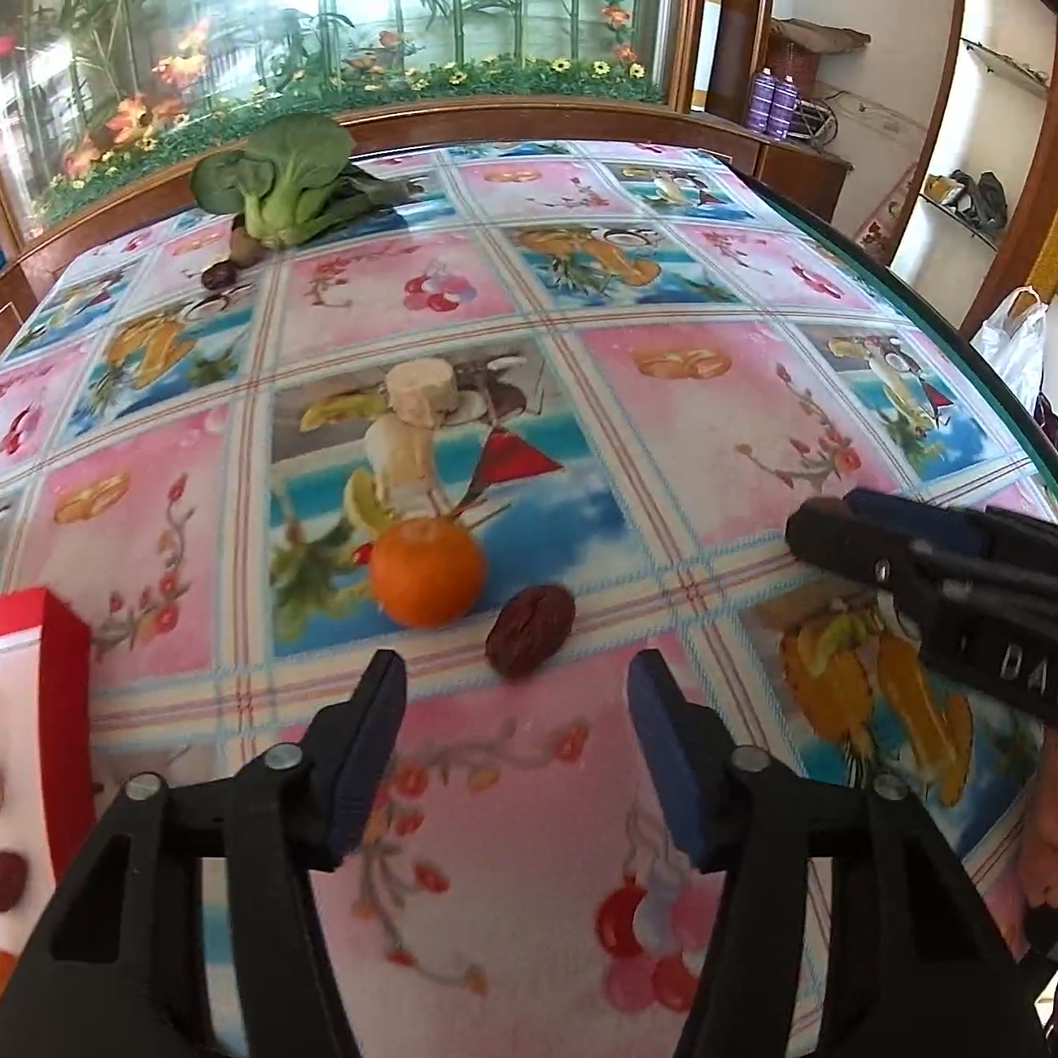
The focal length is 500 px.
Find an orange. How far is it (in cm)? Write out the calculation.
Pixel: (426, 572)
Edge pixels: (369, 577), (486, 566)
Size in the image = √((486 − 369)² + (577 − 566)²) = 118 px
Real size ≈ 3.1 cm
Distance = focal length × real size / size in the image = 500 × 3.1 / 118 = 13.1 cm
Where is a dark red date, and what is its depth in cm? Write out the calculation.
Pixel: (530, 629)
Edge pixels: (491, 667), (569, 589)
Size in the image = √((569 − 491)² + (667 − 589)²) = 110 px
Real size ≈ 3.0 cm
Distance = focal length × real size / size in the image = 500 × 3.0 / 110 = 13.6 cm
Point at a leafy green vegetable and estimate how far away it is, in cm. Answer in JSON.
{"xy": [279, 176], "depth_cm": 24.3}
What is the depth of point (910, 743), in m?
0.117
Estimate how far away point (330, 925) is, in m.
0.092
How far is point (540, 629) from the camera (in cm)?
12.9
